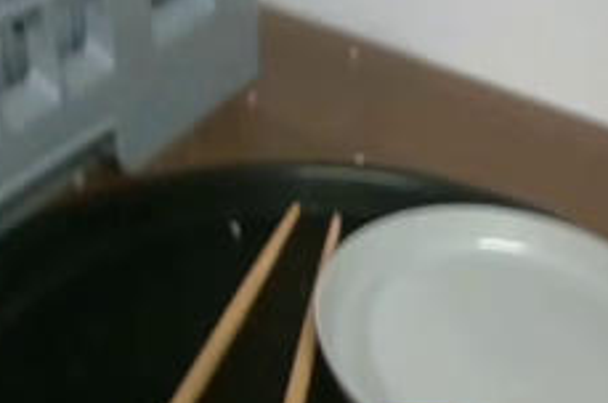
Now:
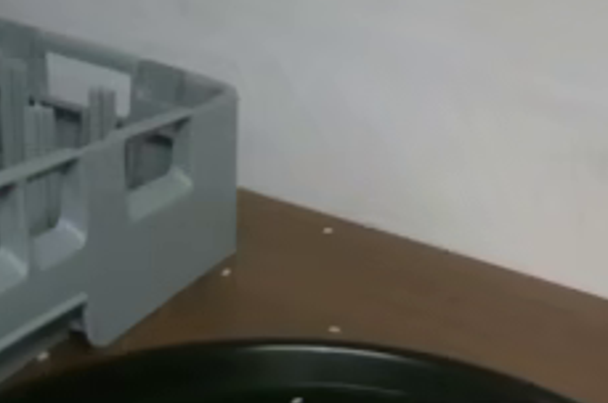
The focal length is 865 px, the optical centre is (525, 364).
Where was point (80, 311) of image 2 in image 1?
[112, 135]
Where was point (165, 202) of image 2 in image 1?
[188, 22]
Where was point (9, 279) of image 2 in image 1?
[42, 103]
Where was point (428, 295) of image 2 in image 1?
[451, 125]
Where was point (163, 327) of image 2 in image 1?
[190, 151]
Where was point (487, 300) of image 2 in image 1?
[509, 132]
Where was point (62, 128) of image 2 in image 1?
out of view
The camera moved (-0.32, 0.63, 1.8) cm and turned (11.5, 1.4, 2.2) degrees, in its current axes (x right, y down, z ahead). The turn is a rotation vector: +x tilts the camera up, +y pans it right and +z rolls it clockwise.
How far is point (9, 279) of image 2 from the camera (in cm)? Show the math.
Same point in image 1: (42, 103)
Lens distortion: too large to triangulate
Estimated depth ≈ 35.1 cm
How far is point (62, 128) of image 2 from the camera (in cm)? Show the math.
Same point in image 1: out of view, so can't triangulate
Estimated depth ≈ 54.1 cm
